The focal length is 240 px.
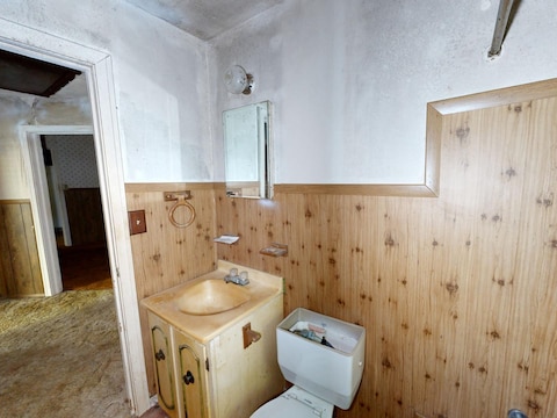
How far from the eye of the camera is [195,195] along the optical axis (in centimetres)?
186

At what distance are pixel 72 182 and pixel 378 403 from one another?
21.3 ft

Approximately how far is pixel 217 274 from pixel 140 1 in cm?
179

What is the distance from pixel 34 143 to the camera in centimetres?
315

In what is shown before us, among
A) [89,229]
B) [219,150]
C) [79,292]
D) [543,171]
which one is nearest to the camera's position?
[543,171]

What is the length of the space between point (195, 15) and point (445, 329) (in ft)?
7.28

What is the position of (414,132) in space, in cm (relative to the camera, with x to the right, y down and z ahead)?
(62, -34, 99)

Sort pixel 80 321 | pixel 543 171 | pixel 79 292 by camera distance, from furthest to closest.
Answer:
pixel 79 292 → pixel 80 321 → pixel 543 171

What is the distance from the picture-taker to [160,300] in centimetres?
160

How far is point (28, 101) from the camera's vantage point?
9.98 ft

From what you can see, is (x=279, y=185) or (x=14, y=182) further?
(x=14, y=182)

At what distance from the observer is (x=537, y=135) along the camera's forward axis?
727mm

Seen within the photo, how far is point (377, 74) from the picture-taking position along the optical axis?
1.07 meters

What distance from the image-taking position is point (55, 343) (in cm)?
239

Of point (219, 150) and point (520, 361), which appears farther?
point (219, 150)

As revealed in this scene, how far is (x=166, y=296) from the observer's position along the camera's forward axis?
1.64m

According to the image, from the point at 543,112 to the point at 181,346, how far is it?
74.6 inches

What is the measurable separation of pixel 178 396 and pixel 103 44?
199 cm

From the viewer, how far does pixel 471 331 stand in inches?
36.2

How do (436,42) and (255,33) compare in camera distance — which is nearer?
(436,42)

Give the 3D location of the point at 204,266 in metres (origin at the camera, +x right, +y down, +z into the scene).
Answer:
(-0.55, 0.46, 1.95)

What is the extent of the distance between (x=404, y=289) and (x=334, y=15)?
143 centimetres

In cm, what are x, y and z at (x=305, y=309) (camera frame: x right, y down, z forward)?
(19, 62, 144)
